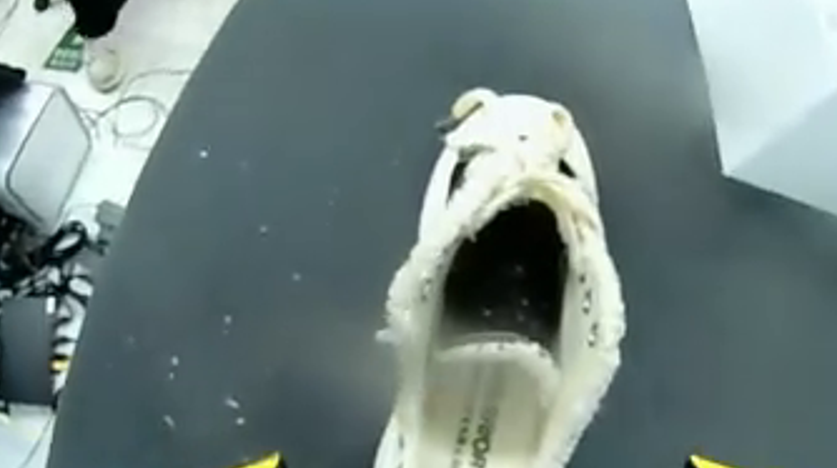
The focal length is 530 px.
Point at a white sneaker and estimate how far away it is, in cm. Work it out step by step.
Position in the image: (507, 326)
Edge pixels: (387, 306), (607, 382)
Span in the image = sqrt((607 - 387)^2 + (382 - 306)^2) = 233 px
Real span: about 9.2 cm
Depth = focal length * real span / span in the image = 530 * 9.2 / 233 = 20.9 cm
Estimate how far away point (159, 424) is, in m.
0.227
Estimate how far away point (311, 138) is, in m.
0.299
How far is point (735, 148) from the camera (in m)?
0.385
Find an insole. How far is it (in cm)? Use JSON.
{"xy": [484, 404], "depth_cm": 25.7}
